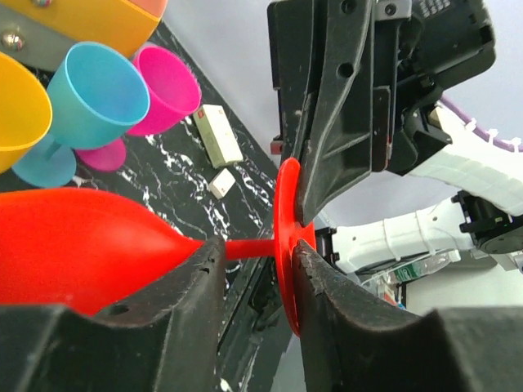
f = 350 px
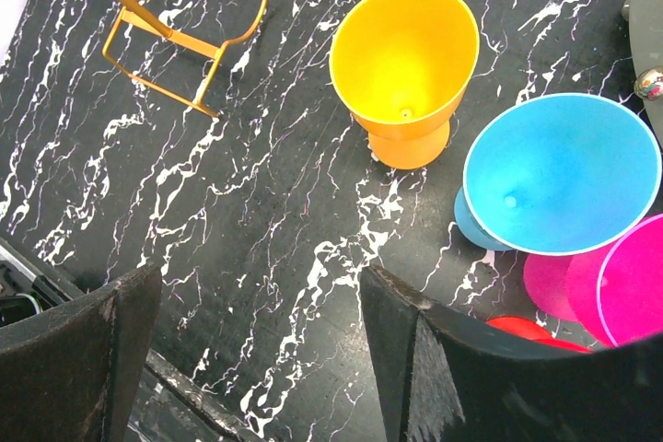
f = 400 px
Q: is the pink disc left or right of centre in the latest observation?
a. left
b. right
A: b.
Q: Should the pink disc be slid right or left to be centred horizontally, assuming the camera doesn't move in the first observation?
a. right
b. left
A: a.
